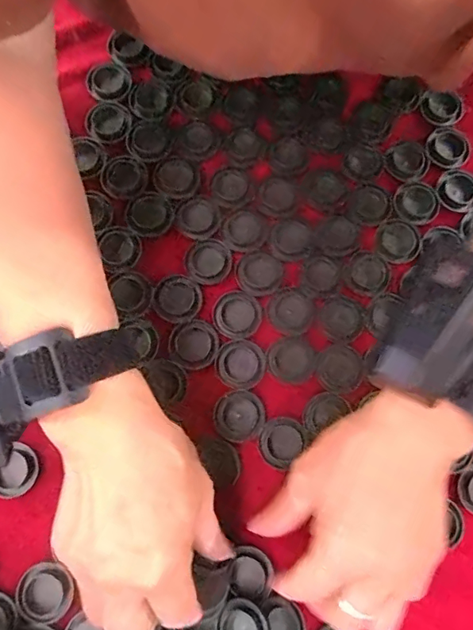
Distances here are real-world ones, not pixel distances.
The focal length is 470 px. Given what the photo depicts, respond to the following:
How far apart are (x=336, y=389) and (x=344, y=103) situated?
216 mm

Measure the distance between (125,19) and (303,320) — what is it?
0.676 feet

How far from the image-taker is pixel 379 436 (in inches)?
9.00

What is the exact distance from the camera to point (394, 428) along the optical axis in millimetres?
227

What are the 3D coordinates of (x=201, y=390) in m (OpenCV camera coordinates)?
(-0.023, 0.050, 0.308)

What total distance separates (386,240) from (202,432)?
187 mm

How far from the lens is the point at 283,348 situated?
31.9cm

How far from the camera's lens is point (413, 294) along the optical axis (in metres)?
0.32

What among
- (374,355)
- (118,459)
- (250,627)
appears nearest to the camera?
(118,459)

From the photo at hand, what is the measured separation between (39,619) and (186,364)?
173 mm

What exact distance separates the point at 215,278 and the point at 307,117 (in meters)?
0.15

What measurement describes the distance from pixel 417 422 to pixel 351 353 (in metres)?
0.10

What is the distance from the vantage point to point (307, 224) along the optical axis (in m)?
0.34

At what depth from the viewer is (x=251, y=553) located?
29.0cm

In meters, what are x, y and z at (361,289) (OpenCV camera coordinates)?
(0.088, -0.018, 0.329)

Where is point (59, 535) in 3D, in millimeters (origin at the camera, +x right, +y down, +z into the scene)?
(-86, 107, 228)

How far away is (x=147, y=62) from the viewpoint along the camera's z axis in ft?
1.17

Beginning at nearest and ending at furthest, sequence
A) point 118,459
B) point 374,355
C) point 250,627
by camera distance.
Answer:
point 118,459 → point 250,627 → point 374,355

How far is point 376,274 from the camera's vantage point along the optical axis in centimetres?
33.2

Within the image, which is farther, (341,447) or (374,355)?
(374,355)

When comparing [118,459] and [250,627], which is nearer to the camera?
[118,459]

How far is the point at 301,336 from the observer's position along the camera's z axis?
0.32m

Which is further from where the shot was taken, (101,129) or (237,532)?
(101,129)
